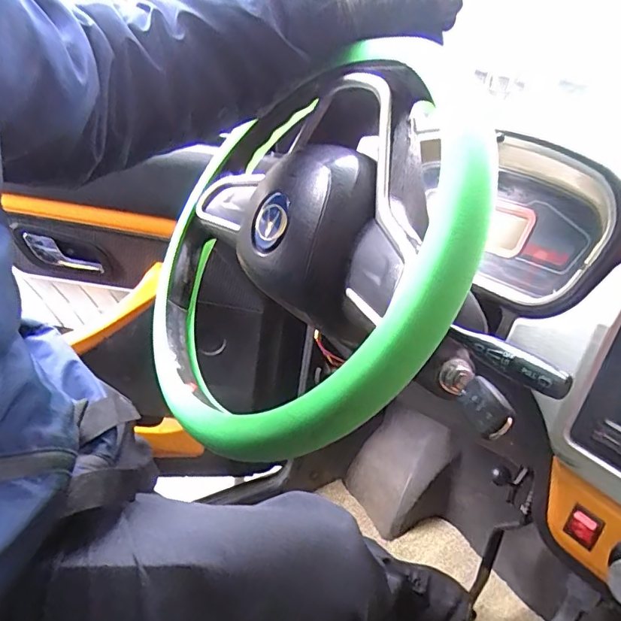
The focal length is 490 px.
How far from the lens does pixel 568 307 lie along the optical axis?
45.4cm

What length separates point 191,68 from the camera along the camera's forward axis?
0.382 meters

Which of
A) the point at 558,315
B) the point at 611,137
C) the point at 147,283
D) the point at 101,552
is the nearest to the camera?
the point at 101,552

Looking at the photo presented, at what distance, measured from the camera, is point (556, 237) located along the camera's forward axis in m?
0.510

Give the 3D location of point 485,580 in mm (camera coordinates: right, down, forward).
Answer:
(332, 513, 939)

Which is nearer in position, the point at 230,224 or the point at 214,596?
the point at 214,596

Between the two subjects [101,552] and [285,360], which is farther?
[285,360]

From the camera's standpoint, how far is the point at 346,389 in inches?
11.87

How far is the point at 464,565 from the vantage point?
95.3 centimetres

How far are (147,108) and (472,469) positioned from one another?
2.768ft

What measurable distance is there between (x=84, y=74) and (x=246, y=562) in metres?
0.389

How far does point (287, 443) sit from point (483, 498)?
2.458 ft

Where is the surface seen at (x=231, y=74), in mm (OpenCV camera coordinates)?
(-64, -191, 400)

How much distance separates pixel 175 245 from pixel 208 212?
0.159 ft

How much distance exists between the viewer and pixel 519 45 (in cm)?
52.4

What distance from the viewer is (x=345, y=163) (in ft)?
1.256

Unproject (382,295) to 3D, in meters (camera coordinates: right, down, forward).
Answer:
(0.046, -0.009, 0.317)

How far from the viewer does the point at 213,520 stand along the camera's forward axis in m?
0.470

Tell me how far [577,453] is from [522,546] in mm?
607

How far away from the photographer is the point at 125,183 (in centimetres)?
73.6

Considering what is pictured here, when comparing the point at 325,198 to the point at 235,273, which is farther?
the point at 235,273

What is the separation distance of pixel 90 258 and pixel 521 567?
942mm

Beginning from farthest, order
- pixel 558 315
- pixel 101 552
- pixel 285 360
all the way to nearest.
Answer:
pixel 285 360
pixel 558 315
pixel 101 552
